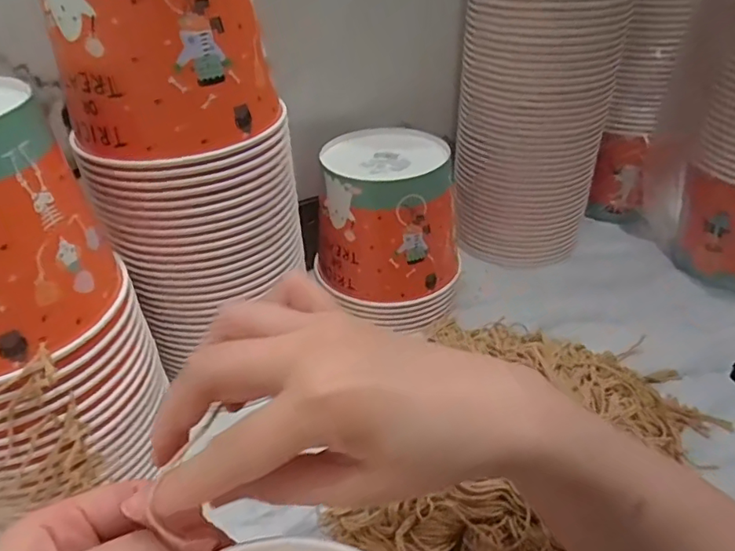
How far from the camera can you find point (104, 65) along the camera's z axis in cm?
33.9

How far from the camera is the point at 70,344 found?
0.331 meters

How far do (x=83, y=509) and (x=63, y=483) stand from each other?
156mm

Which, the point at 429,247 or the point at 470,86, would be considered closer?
the point at 429,247

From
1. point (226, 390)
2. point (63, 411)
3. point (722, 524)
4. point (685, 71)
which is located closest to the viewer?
point (226, 390)

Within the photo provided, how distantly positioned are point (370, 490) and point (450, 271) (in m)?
0.398

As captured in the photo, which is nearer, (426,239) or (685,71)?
(426,239)

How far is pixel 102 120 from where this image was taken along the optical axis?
358 millimetres

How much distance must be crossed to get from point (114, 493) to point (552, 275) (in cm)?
54.9

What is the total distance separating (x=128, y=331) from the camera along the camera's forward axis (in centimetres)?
38.1

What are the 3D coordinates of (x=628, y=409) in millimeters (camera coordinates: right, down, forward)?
(210, 108, 439)

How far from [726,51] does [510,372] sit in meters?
0.497

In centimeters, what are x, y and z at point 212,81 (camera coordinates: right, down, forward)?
(-10.2, -12.8, 35.9)

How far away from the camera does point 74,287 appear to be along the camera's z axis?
0.328 meters

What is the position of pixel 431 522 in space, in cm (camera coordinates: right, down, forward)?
(4.3, 16.6, 36.7)

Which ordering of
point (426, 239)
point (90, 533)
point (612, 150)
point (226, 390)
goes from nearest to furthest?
point (226, 390) < point (90, 533) < point (426, 239) < point (612, 150)

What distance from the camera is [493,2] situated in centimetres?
55.6

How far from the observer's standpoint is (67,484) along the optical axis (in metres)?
0.363

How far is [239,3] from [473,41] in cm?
31.2

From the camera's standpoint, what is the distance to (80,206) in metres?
0.344

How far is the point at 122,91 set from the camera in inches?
13.58

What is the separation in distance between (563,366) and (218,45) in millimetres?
346

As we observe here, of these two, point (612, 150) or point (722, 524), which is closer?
point (722, 524)
